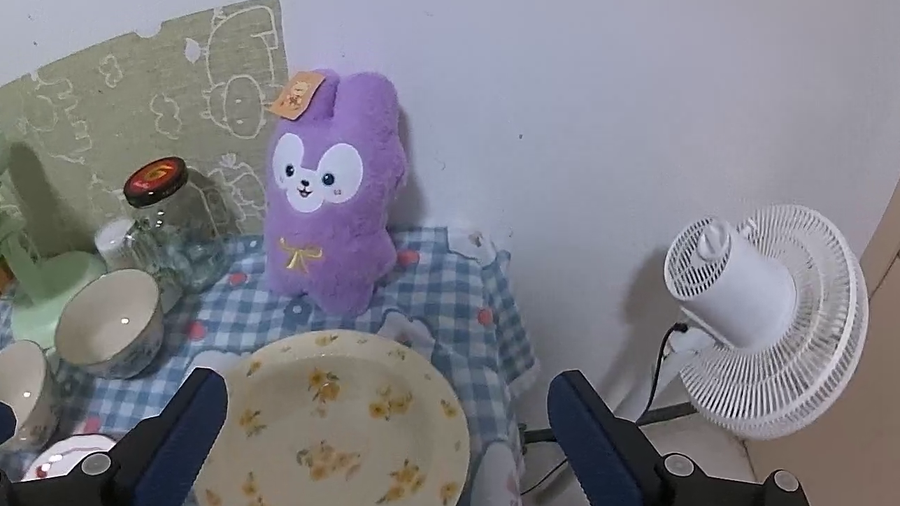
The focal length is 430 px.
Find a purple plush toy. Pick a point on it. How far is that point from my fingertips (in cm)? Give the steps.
Where the fingertips would meet: at (390, 375), depth ~ 12.9 cm
Purple plush toy: at (337, 162), depth ~ 35.1 cm
Forward = object depth - fingertip depth = 35.1 - 12.9 = 22.2 cm
Right of the fingertips ~ -4.2 cm
Down from the fingertips ~ -11.5 cm
Straight-line distance = sqrt(forward**2 + right**2 + down**2) = sqrt(22.2**2 + (-4.2)**2 + (-11.5)**2) = 25.4 cm
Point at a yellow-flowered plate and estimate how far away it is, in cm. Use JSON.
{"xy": [337, 462], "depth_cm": 30.1}
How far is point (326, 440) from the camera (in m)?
0.316
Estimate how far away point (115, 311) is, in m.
0.385
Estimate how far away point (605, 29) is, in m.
0.341
